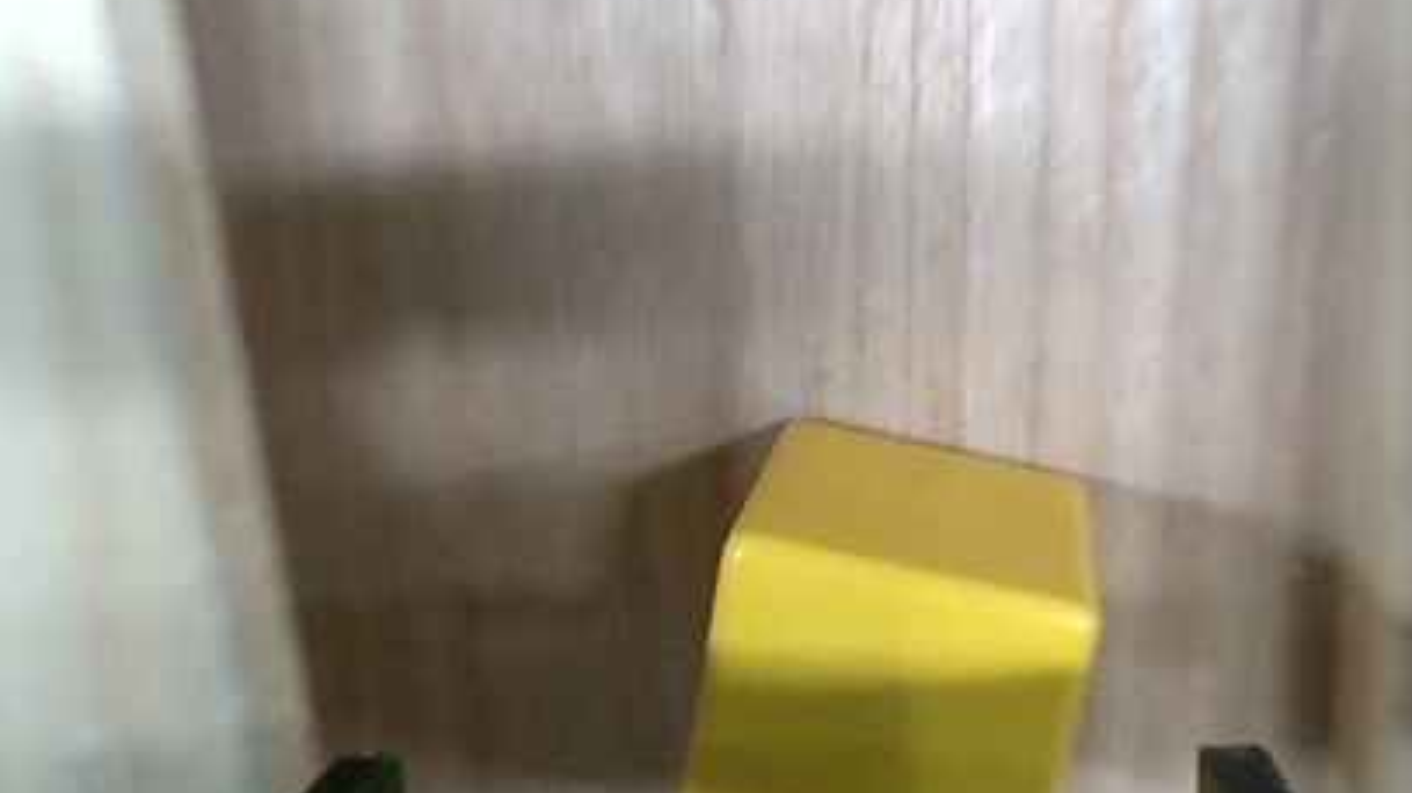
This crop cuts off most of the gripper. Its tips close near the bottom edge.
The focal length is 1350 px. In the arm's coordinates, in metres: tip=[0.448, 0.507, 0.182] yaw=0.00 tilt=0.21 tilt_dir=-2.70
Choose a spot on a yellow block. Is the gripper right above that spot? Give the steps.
Yellow block: pixel (902, 641)
Where the gripper would land: (803, 773)
Gap right in the picture ≈ 0.013 m
Gap up in the picture ≈ 0.019 m
Picture right, in the arm's axes = (cos(yaw), sin(yaw)) = (cos(0.00), sin(0.00)) = (1.000, 0.000)
Picture up, in the arm's axes = (-sin(yaw), cos(yaw)) = (0.000, 1.000)
Move = gap right * picture right + gap up * picture up = 0.013 * (1.000, 0.000) + 0.019 * (0.000, 1.000) = (0.013, 0.019) m
New position = tip + move = (0.448, 0.507) + (0.013, 0.019) = (0.461, 0.526) m
Length of the move = sqrt(0.013^2 + 0.019^2) = 0.023 m
Lined up (within 0.02 m)? 0.023 >= 0.02, so no
